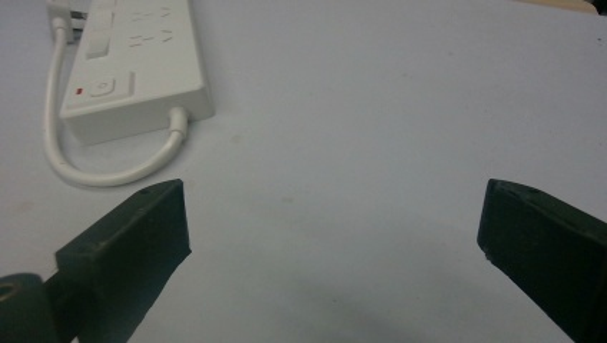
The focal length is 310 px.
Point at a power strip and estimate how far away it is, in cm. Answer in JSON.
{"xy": [138, 70], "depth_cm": 20.8}
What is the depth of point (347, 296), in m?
0.135
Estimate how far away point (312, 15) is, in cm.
30.8
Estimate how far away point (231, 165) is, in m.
0.185
